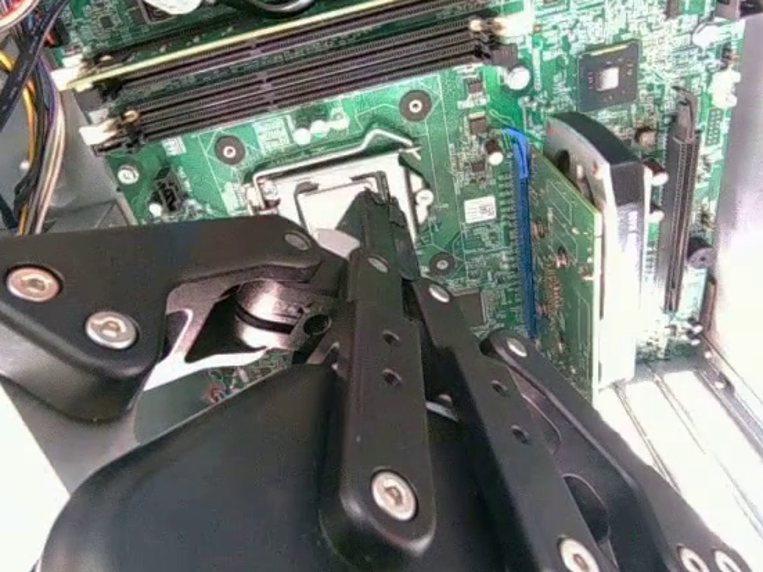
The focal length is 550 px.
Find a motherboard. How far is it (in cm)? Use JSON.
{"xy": [524, 86], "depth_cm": 20.4}
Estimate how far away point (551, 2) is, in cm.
18.9
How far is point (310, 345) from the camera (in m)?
0.113
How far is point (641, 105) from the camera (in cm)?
21.0
